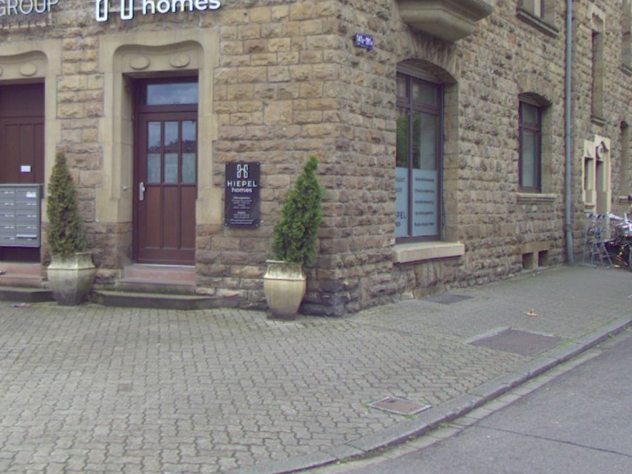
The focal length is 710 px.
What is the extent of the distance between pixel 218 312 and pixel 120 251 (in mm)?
1751

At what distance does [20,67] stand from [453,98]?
272 inches

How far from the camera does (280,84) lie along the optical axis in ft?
29.4

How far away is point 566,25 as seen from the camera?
55.8 ft

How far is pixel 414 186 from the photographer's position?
11455mm

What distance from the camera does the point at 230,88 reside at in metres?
9.04

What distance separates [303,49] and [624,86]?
14.3 m

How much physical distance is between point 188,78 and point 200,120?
2.99 feet

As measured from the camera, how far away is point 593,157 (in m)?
18.6

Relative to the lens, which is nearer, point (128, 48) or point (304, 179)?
point (304, 179)

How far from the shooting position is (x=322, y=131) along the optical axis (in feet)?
29.3

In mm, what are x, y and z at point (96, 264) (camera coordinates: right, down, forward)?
(-2963, 379, 9313)

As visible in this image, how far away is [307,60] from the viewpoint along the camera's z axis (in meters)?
8.88

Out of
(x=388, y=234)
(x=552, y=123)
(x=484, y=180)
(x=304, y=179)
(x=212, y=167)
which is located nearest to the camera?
(x=304, y=179)

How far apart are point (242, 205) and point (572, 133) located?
10593 mm

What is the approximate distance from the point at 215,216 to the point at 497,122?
6520 millimetres

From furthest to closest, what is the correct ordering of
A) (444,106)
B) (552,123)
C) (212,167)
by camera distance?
1. (552,123)
2. (444,106)
3. (212,167)

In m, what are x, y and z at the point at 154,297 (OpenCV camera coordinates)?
(-2.07, 0.76, 8.96)

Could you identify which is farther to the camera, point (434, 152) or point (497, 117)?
point (497, 117)

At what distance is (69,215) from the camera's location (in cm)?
881

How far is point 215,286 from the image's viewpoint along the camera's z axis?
30.2 ft

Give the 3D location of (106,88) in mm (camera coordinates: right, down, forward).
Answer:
(-2811, -1929, 9212)

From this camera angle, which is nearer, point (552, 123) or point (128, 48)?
point (128, 48)
